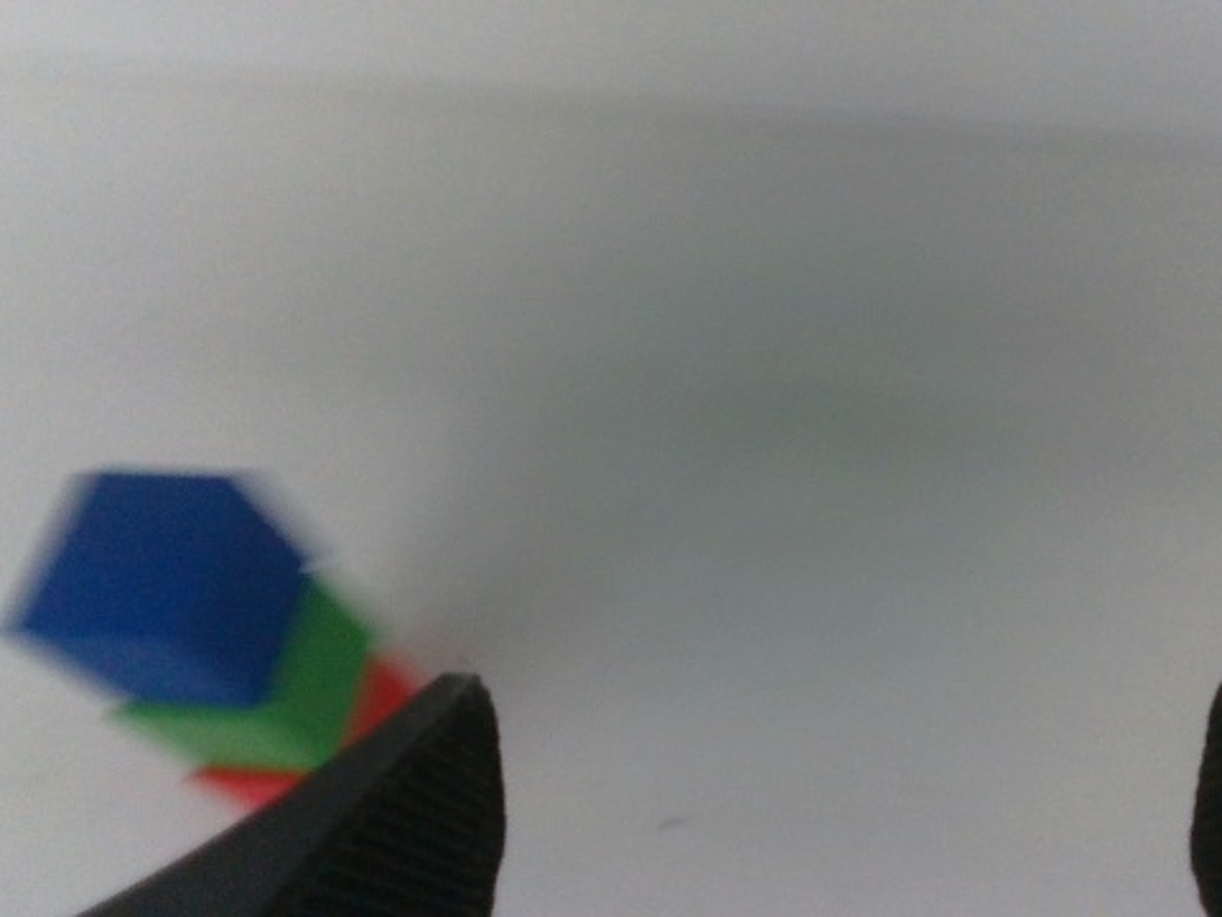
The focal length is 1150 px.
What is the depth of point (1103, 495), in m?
0.473
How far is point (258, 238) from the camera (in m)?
0.587
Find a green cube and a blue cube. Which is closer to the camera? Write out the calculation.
Green cube: at (281, 734), depth ≈ 34.5 cm
Blue cube: at (171, 582), depth ≈ 30.8 cm
Comparison: 30.8 < 34.5
Closer to the camera: blue cube
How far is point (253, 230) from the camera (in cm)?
59.1
